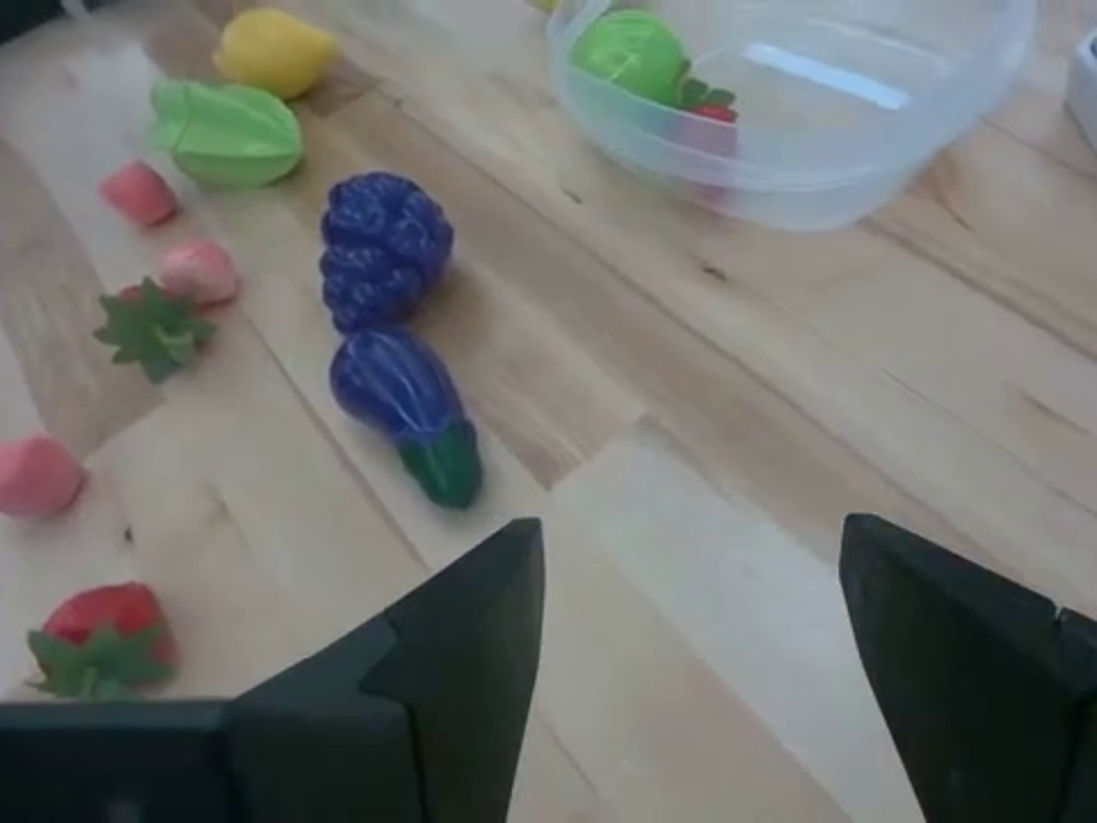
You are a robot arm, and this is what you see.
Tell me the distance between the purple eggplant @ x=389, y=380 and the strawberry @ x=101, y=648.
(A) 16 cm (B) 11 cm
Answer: B
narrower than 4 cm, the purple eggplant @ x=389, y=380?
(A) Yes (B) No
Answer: A
